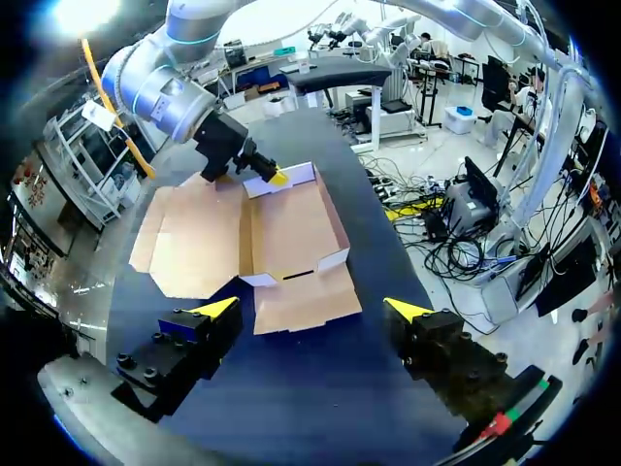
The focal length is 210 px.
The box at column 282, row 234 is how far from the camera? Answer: I'd estimate 34cm.
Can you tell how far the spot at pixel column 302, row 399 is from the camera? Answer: Roughly 19cm.
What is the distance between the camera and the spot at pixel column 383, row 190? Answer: 133cm.
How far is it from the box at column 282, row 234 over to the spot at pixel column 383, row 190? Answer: Estimated: 116cm.
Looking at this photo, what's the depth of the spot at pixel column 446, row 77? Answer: Approximately 340cm.
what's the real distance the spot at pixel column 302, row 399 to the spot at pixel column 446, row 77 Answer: Best guess: 638cm.
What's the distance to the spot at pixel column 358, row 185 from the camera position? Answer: It's about 38cm away.
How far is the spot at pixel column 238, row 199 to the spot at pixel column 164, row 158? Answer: 351cm
